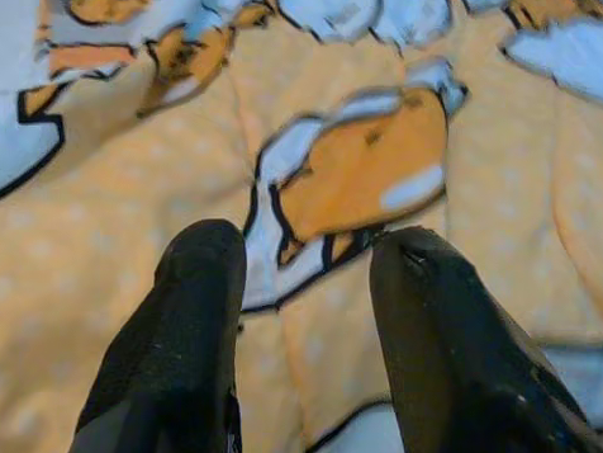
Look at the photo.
| the spot at pixel (x=90, y=256) distance from viewpoint | 10.6 inches |
| the spot at pixel (x=117, y=137) camera range | 13.9 inches |
| the spot at pixel (x=357, y=338) → the spot at pixel (x=117, y=137) length | 8.5 inches |
| camera range to the spot at pixel (x=322, y=235) | 11.6 inches |
| the spot at pixel (x=234, y=127) camera range | 14.5 inches |
